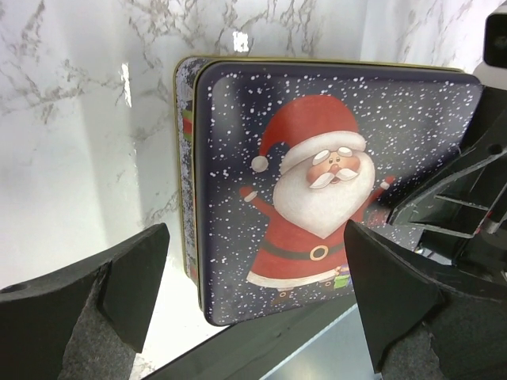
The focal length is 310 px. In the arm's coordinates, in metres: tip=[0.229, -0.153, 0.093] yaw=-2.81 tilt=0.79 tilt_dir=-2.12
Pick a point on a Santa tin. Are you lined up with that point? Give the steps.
Santa tin: at (306, 148)
Going straight down, the gripper lands at: (229, 213)
Error right in the picture: about 0.040 m
Error up in the picture: about 0.032 m
Picture right, in the arm's axes = (cos(yaw), sin(yaw)) = (cos(-2.81), sin(-2.81)) = (-0.946, -0.326)
Picture up, in the arm's axes = (-sin(yaw), cos(yaw)) = (0.326, -0.946)
Move = error right * picture right + error up * picture up = 0.040 * (-0.946, -0.326) + 0.032 * (0.326, -0.946) = (-0.027, -0.043) m
Target = tip + move = (0.229, -0.153) + (-0.027, -0.043) = (0.202, -0.196) m
Length of the move = sqrt((-0.027)^2 + (-0.043)^2) = 0.051 m
Lined up (within 0.02 m)? 0.051 >= 0.02, so no
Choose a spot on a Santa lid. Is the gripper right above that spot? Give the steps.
Santa lid: at (314, 124)
Going straight down, the gripper lands at: (229, 213)
Error right in the picture: about 0.042 m
Error up in the picture: about 0.044 m
Picture right, in the arm's axes = (cos(yaw), sin(yaw)) = (cos(-2.81), sin(-2.81)) = (-0.946, -0.326)
Picture up, in the arm's axes = (-sin(yaw), cos(yaw)) = (0.326, -0.946)
Move = error right * picture right + error up * picture up = 0.042 * (-0.946, -0.326) + 0.044 * (0.326, -0.946) = (-0.025, -0.055) m
Target = tip + move = (0.229, -0.153) + (-0.025, -0.055) = (0.204, -0.208) m
Length of the move = sqrt((-0.025)^2 + (-0.055)^2) = 0.060 m
Lined up (within 0.02 m)? 0.060 >= 0.02, so no
